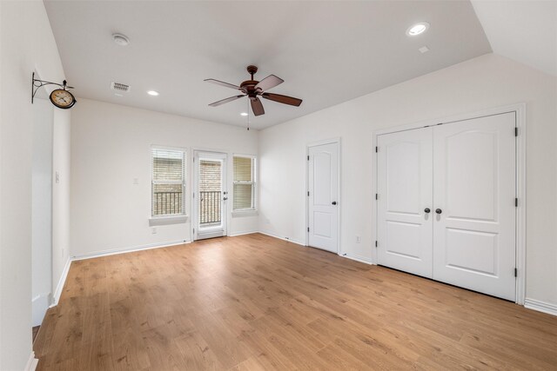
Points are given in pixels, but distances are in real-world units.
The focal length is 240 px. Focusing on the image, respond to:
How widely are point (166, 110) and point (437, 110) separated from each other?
4930 millimetres

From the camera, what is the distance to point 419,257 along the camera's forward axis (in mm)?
3463

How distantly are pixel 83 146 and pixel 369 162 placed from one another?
5168 millimetres

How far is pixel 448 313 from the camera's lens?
2.46m

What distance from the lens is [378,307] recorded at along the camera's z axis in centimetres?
260

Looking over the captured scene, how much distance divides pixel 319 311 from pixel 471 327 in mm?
1401

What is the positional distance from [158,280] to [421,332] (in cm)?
325

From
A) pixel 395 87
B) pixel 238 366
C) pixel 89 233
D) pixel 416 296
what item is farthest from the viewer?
pixel 89 233

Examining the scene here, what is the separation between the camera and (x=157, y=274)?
3.55 m

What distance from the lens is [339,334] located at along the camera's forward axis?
2.12 m

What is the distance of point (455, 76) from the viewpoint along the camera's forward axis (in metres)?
3.07

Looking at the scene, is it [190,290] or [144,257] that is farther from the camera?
[144,257]

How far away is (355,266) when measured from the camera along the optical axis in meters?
3.92

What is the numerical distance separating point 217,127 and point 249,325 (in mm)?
4789

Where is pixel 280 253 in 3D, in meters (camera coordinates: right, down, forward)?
(0.04, 1.34, 4.64)

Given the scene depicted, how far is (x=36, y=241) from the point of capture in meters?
2.48

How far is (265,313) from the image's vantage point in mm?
2471

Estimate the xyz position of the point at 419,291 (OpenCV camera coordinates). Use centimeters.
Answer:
(178, 135, 298)

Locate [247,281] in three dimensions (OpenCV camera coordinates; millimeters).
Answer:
(-429, 1343, 3270)

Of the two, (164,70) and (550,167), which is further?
(164,70)

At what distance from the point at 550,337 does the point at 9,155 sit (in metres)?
4.27

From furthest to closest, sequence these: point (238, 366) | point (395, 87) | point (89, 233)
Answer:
point (89, 233) → point (395, 87) → point (238, 366)
